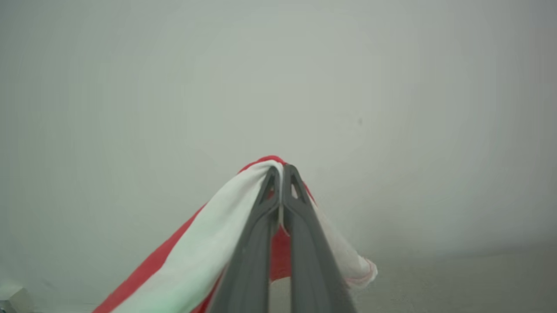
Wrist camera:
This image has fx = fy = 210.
1. Of the two, point 75,223 and point 222,25, which one is farther back?
Point 75,223.
2. What distance separates point 370,28 from the camera?
40.0 cm.
3. farther from camera: point 391,194 or point 426,282?
Point 391,194.
4. What's the range from the camera to point 141,89?
44.4 cm.
5. please estimate depth for point 310,25
40.4 cm.
